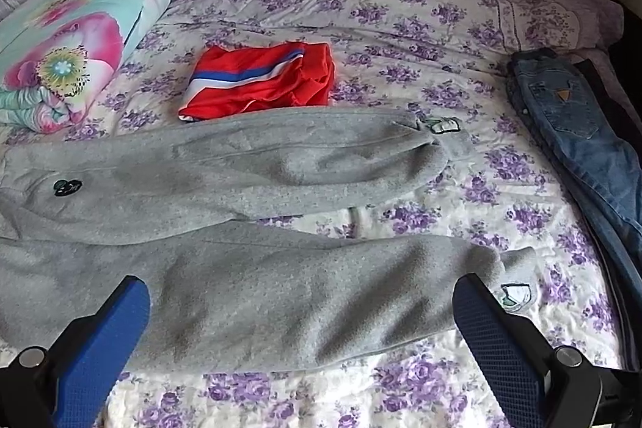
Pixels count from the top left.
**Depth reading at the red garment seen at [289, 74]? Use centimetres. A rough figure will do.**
53 cm.

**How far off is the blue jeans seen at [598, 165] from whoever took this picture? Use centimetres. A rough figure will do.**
42 cm.

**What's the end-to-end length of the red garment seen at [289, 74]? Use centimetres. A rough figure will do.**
21 cm.

